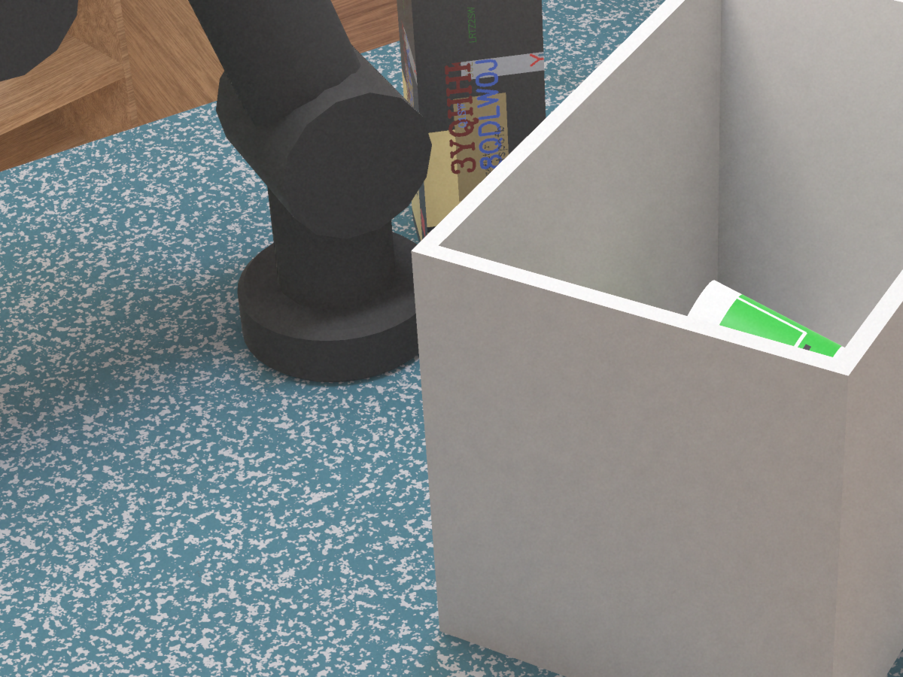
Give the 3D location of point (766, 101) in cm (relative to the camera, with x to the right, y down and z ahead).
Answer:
(16.3, -12.3, 128.2)

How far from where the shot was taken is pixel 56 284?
4.719 feet

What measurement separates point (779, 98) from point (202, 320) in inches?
13.95

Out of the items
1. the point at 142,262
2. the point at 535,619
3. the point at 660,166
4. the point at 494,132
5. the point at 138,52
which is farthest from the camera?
the point at 138,52

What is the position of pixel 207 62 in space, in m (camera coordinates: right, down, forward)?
(-0.239, -0.270, 2.413)

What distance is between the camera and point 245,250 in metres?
1.46

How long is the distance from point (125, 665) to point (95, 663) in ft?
0.05

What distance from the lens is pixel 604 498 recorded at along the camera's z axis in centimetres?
107.5

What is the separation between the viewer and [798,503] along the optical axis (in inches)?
40.07

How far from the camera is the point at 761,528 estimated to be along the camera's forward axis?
1.04 m

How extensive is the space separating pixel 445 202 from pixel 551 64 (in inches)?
10.40

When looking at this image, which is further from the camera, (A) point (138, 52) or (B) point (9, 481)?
(A) point (138, 52)

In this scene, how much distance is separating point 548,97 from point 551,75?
2.8 cm

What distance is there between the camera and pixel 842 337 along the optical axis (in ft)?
4.40

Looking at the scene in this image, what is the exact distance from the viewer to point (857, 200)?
1286 millimetres

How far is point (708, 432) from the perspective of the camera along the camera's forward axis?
1.02 metres

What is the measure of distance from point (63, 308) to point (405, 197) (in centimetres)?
23.7

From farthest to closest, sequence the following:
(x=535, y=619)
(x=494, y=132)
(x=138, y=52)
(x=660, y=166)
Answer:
(x=138, y=52)
(x=494, y=132)
(x=660, y=166)
(x=535, y=619)

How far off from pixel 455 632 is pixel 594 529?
12.1 centimetres

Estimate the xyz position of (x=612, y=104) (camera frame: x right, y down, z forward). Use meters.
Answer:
(0.077, -0.111, 1.177)

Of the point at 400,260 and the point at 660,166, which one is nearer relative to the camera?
the point at 660,166

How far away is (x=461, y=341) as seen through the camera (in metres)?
1.07

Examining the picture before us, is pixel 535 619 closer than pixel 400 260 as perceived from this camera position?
Yes
